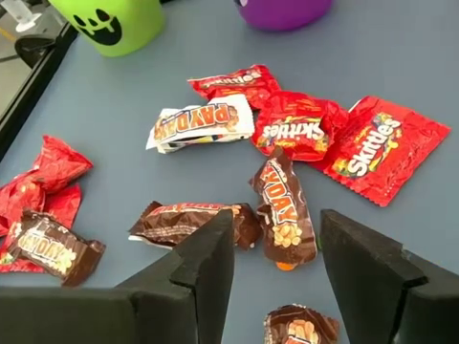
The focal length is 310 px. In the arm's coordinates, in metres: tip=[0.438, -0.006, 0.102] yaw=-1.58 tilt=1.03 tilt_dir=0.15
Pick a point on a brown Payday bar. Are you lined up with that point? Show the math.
Brown Payday bar: at (67, 254)
Spot straight below the gripper: (310, 307)
Offset right in the picture ≈ -0.179 m
Offset up in the picture ≈ 0.046 m
Picture right, in the arm's axes = (cos(yaw), sin(yaw)) = (cos(-1.58), sin(-1.58)) = (-0.009, -1.000)
Picture up, in the arm's axes = (-sin(yaw), cos(yaw)) = (1.000, -0.009)
Move = offset right * picture right + offset up * picture up = -0.179 * (-0.009, -1.000) + 0.046 * (1.000, -0.009) = (0.048, 0.179) m
Goal = tip + move = (0.438, -0.006) + (0.048, 0.179) = (0.486, 0.173) m
Length of the move = sqrt(0.048^2 + 0.179^2) = 0.185 m
Lined up (within 0.02 m)? 0.185 >= 0.02, so no
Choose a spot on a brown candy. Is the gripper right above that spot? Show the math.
Brown candy: at (296, 325)
Spot straight below the gripper: (310, 307)
Offset right in the picture ≈ -0.007 m
Offset up in the picture ≈ -0.014 m
Picture right, in the arm's axes = (cos(yaw), sin(yaw)) = (cos(-1.58), sin(-1.58)) = (-0.009, -1.000)
Picture up, in the arm's axes = (-sin(yaw), cos(yaw)) = (1.000, -0.009)
Move = offset right * picture right + offset up * picture up = -0.007 * (-0.009, -1.000) + (-0.014) * (1.000, -0.009) = (-0.014, 0.007) m
Goal = tip + move = (0.438, -0.006) + (-0.014, 0.007) = (0.424, 0.001) m
Length of the move = sqrt((-0.014)^2 + 0.007^2) = 0.016 m
Lined up (within 0.02 m)? 0.016 < 0.02, so yes
